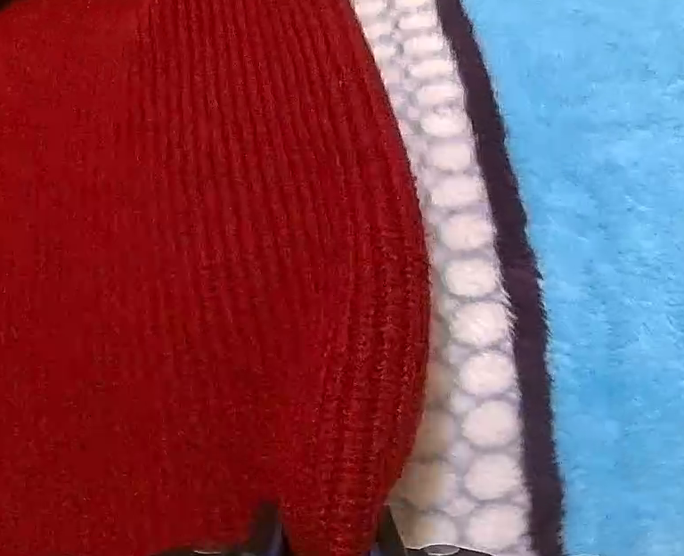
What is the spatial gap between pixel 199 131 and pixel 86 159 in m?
0.050

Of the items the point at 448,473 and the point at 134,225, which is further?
the point at 134,225

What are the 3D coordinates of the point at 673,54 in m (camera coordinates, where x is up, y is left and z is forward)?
(0.084, -0.119, 0.212)

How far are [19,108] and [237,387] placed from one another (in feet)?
0.616

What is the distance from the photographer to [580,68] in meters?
0.216

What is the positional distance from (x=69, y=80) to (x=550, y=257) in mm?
206

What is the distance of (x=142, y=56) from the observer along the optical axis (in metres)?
0.247

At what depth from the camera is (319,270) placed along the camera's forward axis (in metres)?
0.164

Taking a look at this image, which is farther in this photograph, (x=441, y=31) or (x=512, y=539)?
(x=441, y=31)

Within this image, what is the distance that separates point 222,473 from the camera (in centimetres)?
15.2

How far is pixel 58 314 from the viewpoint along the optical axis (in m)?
0.206

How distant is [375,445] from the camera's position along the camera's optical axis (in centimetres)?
13.2

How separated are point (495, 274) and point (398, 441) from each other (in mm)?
72

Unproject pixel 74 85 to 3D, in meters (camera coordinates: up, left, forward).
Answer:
(0.083, 0.111, 0.258)

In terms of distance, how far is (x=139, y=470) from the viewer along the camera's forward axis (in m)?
0.160

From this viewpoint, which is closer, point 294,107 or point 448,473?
point 448,473

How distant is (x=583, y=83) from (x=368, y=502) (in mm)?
162

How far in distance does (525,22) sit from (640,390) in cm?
14.1

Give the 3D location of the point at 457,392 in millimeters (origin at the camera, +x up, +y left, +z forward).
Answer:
(-31, -31, 178)

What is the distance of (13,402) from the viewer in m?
0.184

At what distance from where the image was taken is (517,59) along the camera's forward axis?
22.3 centimetres
